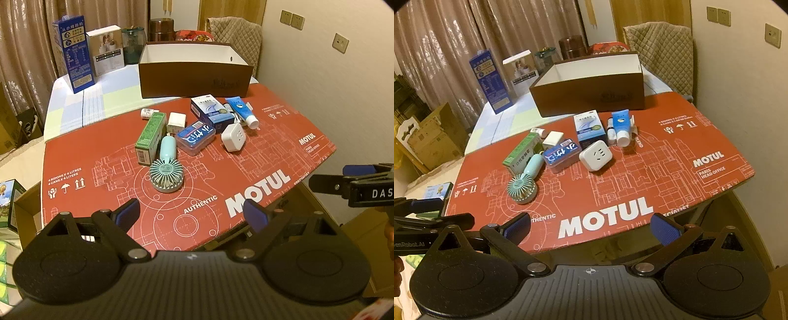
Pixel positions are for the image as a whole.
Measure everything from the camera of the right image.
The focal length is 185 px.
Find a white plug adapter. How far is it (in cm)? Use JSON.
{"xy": [596, 155], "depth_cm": 37.8}
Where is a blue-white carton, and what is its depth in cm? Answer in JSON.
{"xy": [590, 127], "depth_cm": 44.3}
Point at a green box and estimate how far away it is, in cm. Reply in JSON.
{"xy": [520, 155], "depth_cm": 41.4}
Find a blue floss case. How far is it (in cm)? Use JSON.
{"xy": [562, 152], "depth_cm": 41.4}
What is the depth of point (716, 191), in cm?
30.2
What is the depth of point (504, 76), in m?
0.690
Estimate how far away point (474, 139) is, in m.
0.625
